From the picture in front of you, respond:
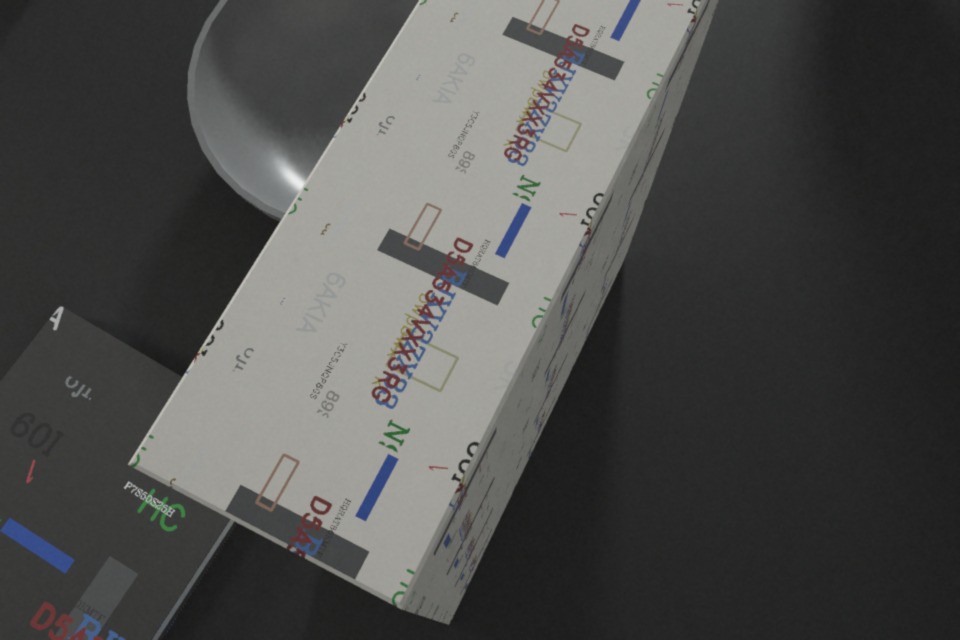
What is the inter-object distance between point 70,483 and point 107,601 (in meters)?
0.05

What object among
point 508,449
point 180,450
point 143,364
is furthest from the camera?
point 143,364

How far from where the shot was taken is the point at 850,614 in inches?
13.82

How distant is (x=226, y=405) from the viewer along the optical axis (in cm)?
16.7

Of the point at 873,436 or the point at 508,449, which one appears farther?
the point at 873,436

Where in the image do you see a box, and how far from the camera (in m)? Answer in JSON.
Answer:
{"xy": [432, 289], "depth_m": 0.175}

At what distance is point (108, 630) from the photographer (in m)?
0.34

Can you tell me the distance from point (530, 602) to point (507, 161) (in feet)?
0.73

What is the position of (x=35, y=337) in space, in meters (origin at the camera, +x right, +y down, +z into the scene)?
(-0.189, 0.007, 0.380)

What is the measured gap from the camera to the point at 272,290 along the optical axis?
175mm

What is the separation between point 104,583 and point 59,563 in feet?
0.07

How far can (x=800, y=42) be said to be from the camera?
441 millimetres

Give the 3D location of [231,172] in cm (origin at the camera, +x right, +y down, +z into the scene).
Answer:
(-10.7, -6.3, 38.3)

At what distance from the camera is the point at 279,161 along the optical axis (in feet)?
1.35

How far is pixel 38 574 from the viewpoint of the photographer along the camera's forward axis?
346 mm

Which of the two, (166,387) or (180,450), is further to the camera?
(166,387)

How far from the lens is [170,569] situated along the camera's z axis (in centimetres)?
34.6

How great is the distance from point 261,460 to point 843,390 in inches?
11.53
